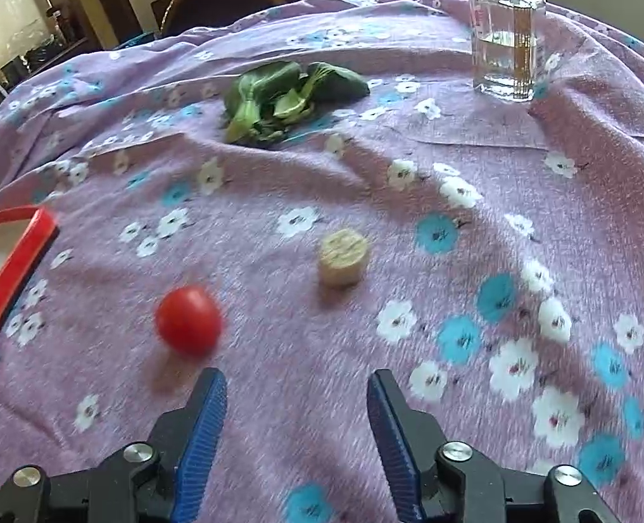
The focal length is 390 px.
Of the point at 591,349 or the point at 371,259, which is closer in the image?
the point at 591,349

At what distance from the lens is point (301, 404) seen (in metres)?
0.155

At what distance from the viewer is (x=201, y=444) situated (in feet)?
0.276

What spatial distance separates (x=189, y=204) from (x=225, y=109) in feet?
0.482

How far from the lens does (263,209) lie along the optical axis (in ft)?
0.798

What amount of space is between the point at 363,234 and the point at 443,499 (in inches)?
6.25

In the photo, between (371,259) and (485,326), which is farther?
(371,259)

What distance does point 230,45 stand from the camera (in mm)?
530

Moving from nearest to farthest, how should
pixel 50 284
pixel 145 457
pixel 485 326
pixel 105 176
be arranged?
pixel 145 457, pixel 485 326, pixel 50 284, pixel 105 176

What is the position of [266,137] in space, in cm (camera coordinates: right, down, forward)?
(-4.1, -9.5, 28.4)

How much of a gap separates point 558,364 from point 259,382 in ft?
0.429

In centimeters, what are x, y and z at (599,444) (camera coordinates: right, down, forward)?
(11.3, 7.0, 11.3)

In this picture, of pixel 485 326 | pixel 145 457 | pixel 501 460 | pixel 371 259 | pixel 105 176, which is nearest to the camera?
pixel 145 457

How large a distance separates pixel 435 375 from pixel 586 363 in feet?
0.224

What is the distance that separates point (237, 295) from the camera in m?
0.201

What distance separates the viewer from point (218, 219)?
24.5 cm

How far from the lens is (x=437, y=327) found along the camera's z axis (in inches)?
6.57

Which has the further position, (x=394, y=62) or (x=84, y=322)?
(x=394, y=62)

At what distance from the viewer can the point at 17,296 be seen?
0.799 ft

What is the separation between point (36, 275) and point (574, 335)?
36.4 cm

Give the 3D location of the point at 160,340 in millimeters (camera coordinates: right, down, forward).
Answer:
(-85, 42, 191)

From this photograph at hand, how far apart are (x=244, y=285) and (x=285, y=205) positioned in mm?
62

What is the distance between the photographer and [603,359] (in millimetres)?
133
